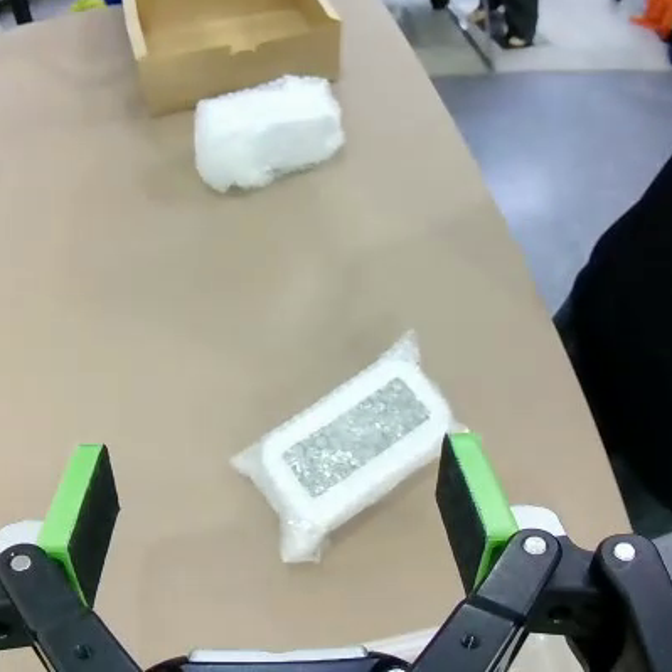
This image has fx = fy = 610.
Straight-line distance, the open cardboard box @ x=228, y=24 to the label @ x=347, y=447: 24.8 inches.
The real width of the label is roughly 1.6 inches.
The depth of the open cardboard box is 32.2 inches.
